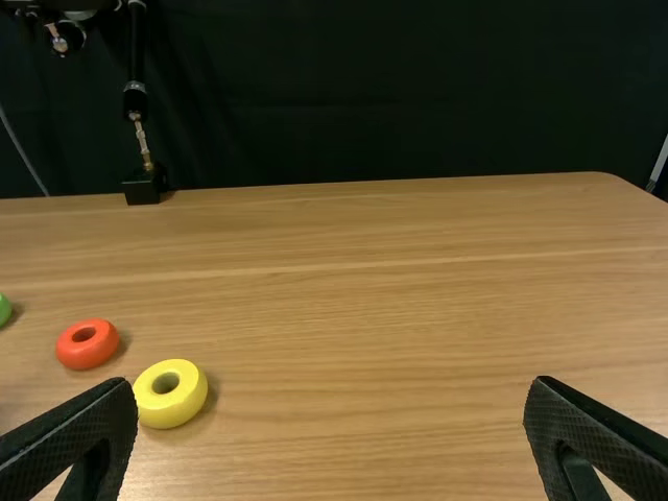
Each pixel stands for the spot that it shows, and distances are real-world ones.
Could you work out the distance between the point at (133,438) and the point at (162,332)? 0.265 m.
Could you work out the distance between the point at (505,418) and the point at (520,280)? 0.169 m.
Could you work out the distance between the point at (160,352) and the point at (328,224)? 0.252 m.
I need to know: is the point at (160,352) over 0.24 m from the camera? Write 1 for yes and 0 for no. 1
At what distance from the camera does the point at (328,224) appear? 0.503 m.
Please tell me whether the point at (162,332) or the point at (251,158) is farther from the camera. The point at (251,158).
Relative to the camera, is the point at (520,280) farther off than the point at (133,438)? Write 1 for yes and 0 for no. 1
